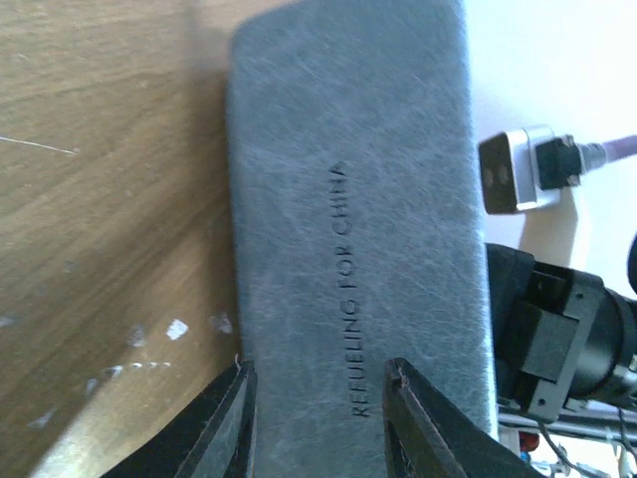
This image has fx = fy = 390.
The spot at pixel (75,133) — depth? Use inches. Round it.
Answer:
4
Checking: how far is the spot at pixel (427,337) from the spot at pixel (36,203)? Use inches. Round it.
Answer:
4
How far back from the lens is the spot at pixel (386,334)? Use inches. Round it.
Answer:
4
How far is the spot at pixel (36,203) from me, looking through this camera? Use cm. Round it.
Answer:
8
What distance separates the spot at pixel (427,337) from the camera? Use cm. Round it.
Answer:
10
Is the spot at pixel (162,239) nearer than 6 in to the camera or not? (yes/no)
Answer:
yes
